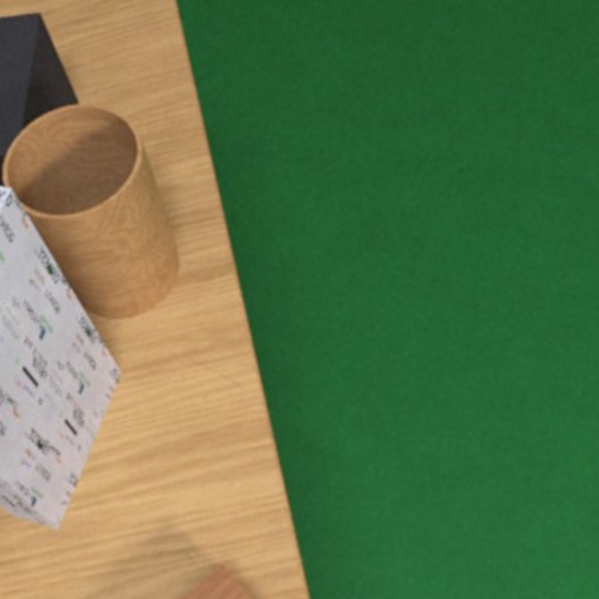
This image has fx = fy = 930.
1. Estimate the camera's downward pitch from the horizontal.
60 deg.
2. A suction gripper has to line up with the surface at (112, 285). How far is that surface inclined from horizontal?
88 deg.
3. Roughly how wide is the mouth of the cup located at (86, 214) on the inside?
8.0cm.
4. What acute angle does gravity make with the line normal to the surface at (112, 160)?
89 deg.
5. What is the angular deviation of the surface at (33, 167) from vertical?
0 deg.
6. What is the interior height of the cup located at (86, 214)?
12.6cm.
